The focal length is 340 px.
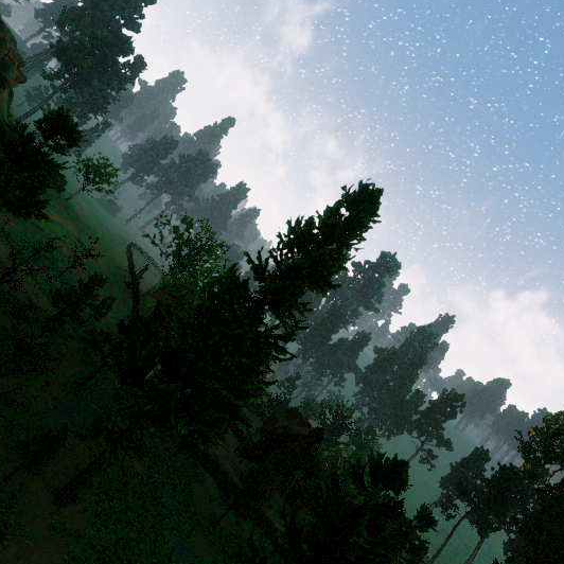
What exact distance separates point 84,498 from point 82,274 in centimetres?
3118

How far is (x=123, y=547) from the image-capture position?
19.8m

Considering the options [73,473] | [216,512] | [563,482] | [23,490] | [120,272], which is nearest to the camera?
[23,490]

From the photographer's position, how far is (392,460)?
20187mm

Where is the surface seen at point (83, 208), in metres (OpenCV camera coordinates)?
(-43.35, -16.24, 72.93)

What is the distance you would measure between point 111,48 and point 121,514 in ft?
282

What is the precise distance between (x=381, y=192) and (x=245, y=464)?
1399 inches

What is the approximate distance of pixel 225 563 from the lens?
80.4 feet

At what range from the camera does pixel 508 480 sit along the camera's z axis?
215ft

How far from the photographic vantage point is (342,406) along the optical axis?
71.3 m

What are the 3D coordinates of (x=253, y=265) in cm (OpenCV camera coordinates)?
(-162, -100, 1942)

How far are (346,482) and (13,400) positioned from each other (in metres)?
33.7

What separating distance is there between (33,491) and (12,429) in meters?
3.55

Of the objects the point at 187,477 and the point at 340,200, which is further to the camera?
the point at 187,477

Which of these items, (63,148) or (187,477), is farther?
(187,477)

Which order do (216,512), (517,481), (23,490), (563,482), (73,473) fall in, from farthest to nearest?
1. (517,481)
2. (563,482)
3. (216,512)
4. (73,473)
5. (23,490)

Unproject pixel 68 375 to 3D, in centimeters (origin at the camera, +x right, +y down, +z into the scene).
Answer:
(-1593, 691, 2555)

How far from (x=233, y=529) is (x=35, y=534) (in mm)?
16371

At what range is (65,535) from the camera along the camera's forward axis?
17853 mm

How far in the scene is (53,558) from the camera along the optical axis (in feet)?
54.8

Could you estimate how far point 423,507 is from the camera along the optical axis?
1632 inches

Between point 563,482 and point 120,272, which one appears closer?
point 120,272

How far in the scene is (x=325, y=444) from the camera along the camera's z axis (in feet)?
240
